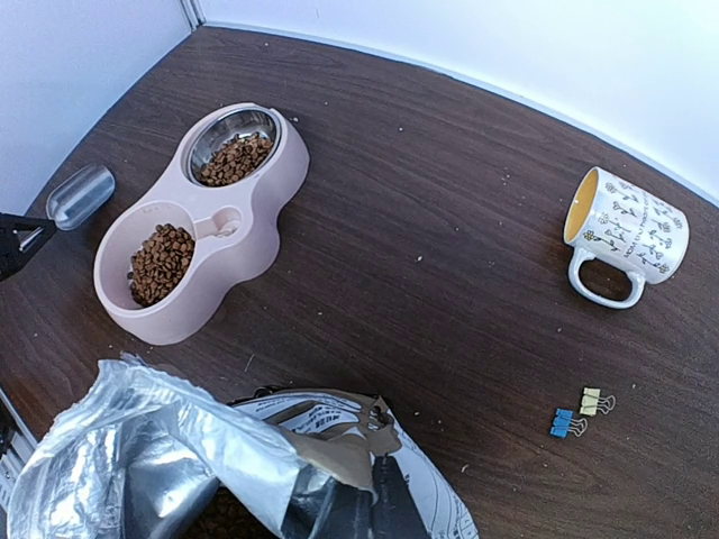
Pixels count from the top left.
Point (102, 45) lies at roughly 19.2 in from the camera.
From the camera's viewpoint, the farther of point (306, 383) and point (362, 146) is point (362, 146).
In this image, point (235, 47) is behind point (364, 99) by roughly 3.2 in.
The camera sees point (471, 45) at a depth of 18.2 in.
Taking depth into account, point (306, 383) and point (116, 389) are 10.1 in apart.
